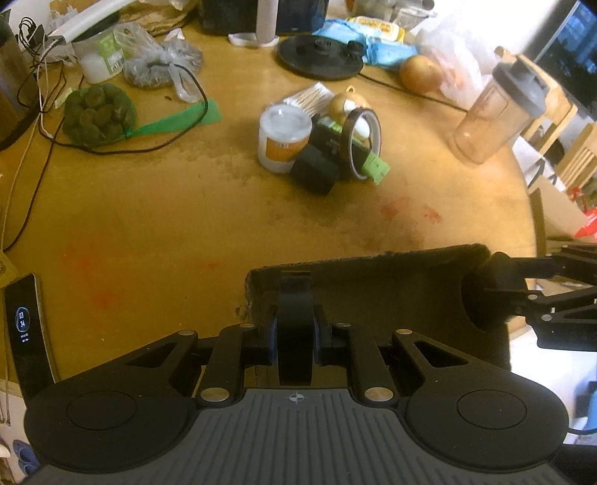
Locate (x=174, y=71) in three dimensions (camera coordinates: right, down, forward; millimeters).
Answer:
(-180, -261, 320)

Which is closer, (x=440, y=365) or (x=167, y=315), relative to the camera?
(x=440, y=365)

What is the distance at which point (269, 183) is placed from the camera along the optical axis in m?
0.306

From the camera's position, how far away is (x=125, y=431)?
4.1cm

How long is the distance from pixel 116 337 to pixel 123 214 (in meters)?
0.135

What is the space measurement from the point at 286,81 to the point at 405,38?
0.334 m

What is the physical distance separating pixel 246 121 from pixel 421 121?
280 mm

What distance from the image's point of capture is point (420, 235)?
1.025 ft

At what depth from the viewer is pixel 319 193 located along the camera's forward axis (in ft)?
0.997

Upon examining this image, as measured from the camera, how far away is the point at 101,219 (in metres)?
0.263

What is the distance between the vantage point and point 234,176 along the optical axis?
303 mm

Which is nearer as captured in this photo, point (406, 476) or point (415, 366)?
point (406, 476)

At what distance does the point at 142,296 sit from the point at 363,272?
8.44 inches

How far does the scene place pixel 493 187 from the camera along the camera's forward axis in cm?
36.8

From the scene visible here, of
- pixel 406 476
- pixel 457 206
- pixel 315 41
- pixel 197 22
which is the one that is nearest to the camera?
pixel 406 476

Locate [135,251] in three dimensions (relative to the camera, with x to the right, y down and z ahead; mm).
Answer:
(-169, 3, 258)

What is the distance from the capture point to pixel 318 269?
0.707ft

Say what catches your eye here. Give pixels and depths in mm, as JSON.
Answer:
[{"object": "black tape roll", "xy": [295, 328], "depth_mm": 110}, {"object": "dark felt bin", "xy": [392, 291], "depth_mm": 272}]
